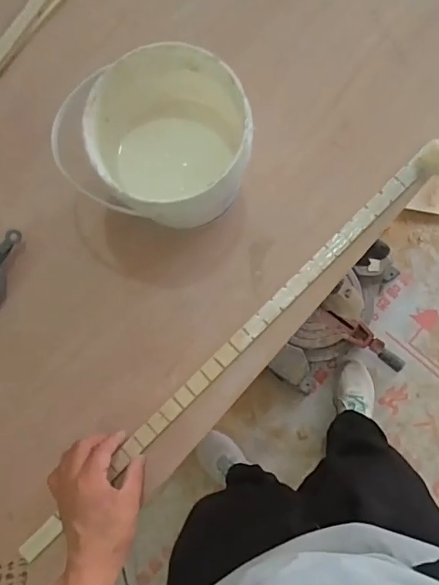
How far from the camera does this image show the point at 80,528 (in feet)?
1.432

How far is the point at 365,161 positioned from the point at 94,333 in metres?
0.396

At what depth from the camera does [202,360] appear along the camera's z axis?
53.8 centimetres

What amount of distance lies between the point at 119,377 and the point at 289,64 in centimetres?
44.2

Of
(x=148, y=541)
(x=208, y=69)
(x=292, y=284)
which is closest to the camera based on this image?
(x=208, y=69)

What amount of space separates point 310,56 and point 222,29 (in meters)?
0.117

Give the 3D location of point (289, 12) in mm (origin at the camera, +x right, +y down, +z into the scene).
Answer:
(88, -352, 573)

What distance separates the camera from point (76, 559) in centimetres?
43.2

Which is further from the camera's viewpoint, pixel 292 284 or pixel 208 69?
pixel 292 284

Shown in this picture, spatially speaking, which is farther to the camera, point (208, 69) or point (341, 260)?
point (341, 260)

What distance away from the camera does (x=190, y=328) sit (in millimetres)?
547

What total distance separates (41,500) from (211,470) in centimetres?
71.6

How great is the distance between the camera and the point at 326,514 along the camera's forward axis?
0.544 meters

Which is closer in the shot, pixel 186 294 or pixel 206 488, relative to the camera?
pixel 186 294

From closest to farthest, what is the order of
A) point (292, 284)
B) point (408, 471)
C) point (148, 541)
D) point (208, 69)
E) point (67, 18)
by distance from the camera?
point (208, 69) < point (292, 284) < point (67, 18) < point (408, 471) < point (148, 541)

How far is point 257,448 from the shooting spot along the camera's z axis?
1221mm

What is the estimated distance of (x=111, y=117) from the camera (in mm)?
471

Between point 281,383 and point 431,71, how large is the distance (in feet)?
2.813

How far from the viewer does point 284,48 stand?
57.1 centimetres

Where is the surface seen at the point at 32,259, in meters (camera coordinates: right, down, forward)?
(-0.233, -0.041, 0.568)

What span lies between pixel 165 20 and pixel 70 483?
57.3 centimetres

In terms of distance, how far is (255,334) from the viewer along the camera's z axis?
20.99 inches

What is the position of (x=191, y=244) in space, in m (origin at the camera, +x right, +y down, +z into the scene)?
(-0.035, -0.059, 0.559)
